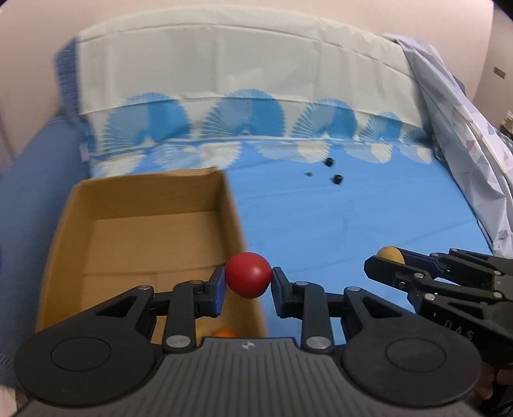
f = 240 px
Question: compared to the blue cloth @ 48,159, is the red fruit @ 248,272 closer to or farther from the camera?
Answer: Closer.

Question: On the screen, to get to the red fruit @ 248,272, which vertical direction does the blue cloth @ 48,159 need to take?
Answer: Down.

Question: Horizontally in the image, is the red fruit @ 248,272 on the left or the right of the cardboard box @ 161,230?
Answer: Right.

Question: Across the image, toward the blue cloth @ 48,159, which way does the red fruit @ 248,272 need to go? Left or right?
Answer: Left.

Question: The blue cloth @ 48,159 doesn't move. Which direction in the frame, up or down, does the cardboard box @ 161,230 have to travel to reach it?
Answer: Up.

